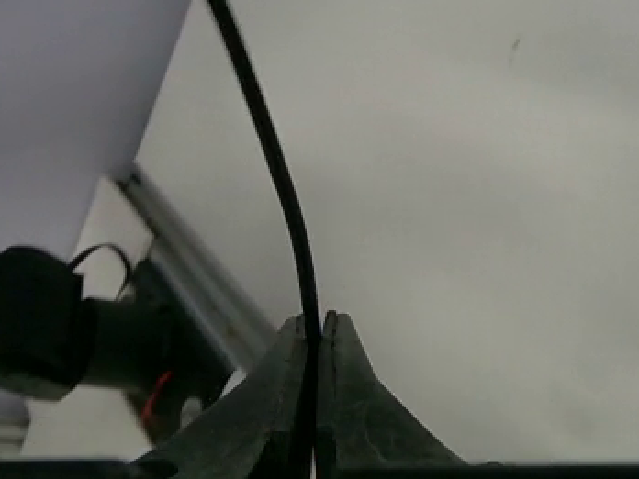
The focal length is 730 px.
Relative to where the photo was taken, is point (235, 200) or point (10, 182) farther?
point (10, 182)

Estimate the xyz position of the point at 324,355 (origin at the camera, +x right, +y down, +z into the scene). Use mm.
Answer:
(1, 19, 117)

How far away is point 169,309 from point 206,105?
0.167 meters

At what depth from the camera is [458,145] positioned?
330 mm

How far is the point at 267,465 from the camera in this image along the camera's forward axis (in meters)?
0.075

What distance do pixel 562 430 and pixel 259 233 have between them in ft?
0.841

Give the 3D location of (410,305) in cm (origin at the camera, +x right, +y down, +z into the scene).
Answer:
(4.2, 3.0, 33.4)

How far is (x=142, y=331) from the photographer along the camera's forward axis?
502 mm

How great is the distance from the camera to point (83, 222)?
768 mm

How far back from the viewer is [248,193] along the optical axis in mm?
490

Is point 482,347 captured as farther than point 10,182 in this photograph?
No

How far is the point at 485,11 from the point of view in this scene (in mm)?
333

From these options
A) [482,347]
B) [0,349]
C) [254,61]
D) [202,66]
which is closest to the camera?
[482,347]

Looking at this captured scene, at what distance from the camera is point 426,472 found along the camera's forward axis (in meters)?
0.033

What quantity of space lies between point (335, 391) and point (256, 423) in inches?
0.57

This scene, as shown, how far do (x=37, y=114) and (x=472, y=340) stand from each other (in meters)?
0.555

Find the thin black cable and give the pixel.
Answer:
(246, 81)

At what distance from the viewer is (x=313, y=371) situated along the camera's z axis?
11.0cm
